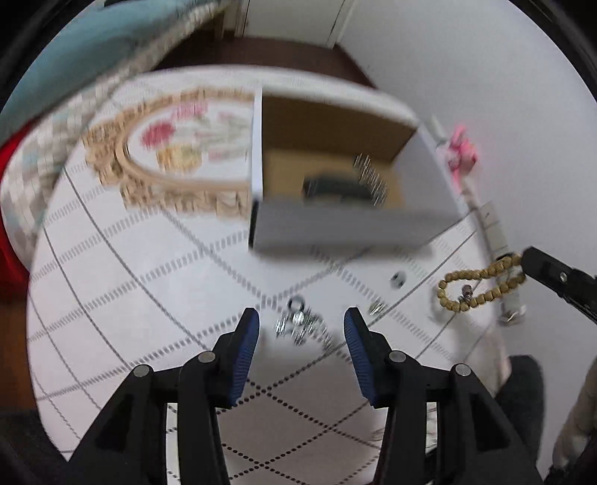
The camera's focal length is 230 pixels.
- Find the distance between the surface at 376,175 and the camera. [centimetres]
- 24.1 cm
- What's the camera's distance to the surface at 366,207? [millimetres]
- 134 mm
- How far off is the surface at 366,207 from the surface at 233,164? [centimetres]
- 13.9 cm
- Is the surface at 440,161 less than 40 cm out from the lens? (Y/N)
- Y
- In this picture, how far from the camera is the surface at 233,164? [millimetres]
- 204 mm
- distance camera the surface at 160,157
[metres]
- 0.188 m
